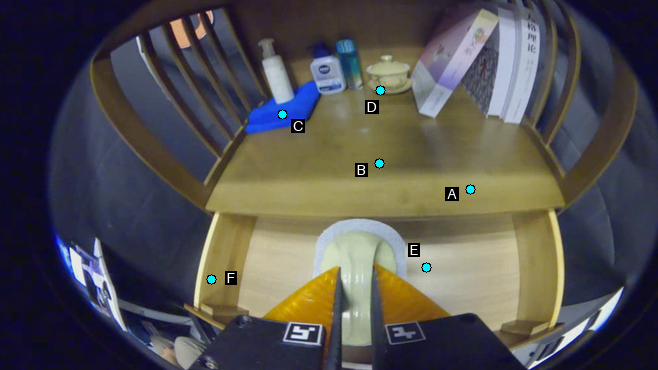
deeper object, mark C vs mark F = Mark C.
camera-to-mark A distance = 203 mm.
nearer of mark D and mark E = Mark E.
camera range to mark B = 265 mm.
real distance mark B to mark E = 190 mm.
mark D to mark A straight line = 277 mm.
